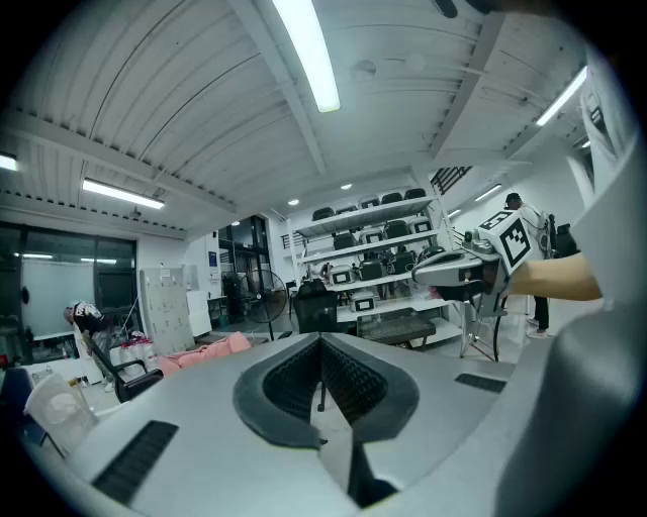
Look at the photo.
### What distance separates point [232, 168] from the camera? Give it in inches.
70.7 inches

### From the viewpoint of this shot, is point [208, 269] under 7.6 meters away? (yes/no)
yes

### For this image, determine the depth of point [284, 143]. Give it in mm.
1621 millimeters

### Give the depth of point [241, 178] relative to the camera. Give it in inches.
81.2 inches

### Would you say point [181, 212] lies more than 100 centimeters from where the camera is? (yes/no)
yes

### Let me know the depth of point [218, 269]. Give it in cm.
412.4 centimeters

